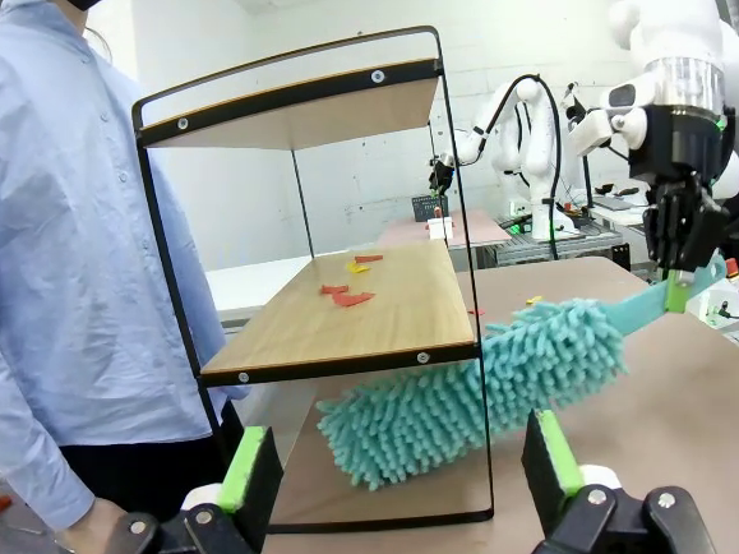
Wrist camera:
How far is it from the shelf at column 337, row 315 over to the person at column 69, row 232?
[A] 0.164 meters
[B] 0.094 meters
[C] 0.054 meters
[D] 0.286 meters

D

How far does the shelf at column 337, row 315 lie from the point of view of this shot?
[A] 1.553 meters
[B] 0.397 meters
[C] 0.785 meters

B

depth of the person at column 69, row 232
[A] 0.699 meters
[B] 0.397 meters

B

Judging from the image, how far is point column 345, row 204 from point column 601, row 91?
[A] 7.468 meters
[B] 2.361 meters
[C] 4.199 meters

B

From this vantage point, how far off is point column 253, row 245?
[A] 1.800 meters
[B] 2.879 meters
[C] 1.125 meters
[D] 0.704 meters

B

